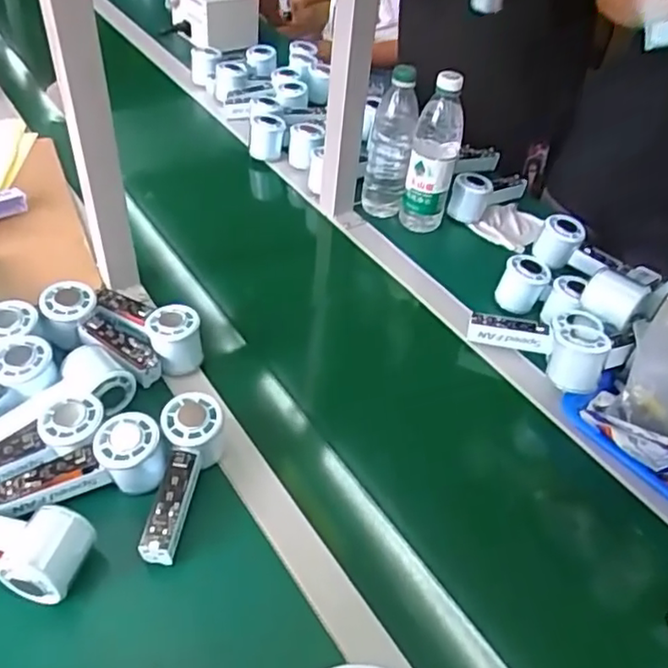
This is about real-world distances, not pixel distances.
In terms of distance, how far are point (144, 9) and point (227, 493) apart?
152.4 centimetres

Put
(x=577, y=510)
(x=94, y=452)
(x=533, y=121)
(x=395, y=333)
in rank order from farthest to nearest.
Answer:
(x=533, y=121), (x=395, y=333), (x=577, y=510), (x=94, y=452)

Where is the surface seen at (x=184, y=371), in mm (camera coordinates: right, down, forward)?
(-166, 42, 703)

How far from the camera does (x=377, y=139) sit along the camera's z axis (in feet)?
2.952

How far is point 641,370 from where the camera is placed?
0.664 meters

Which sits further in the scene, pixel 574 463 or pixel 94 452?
pixel 574 463

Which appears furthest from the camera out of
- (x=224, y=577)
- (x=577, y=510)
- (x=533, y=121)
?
(x=533, y=121)

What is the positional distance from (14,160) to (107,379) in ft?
1.903

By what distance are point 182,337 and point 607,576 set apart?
55.6 centimetres

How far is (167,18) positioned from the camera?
55.46 inches

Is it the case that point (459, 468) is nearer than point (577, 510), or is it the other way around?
point (577, 510)

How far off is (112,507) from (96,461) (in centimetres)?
5.6

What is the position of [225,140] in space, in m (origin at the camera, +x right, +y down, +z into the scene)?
(-0.191, -0.340, 1.116)

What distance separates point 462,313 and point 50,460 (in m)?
0.500

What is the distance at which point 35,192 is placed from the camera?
1006 millimetres

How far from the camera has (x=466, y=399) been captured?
1090 millimetres

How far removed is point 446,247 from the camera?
1015mm

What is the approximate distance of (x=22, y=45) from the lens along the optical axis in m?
1.932

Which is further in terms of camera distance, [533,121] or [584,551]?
[533,121]

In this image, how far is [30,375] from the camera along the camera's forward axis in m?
0.626

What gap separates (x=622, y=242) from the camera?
94.9cm

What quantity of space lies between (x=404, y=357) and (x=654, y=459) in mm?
576

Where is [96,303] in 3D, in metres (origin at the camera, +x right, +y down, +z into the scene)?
(-0.265, -0.033, 0.708)
